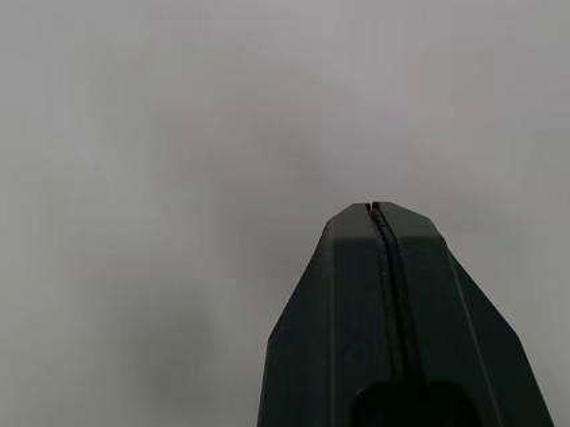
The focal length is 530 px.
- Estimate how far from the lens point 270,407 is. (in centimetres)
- Roughly 6.2cm.
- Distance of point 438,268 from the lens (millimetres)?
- It's about 68mm away.
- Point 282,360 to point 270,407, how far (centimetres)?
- 0.6cm or so.
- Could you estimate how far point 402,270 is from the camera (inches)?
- The depth is 2.7in.
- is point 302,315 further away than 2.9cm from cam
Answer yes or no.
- Yes
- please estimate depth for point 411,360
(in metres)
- About 0.059m from the camera.
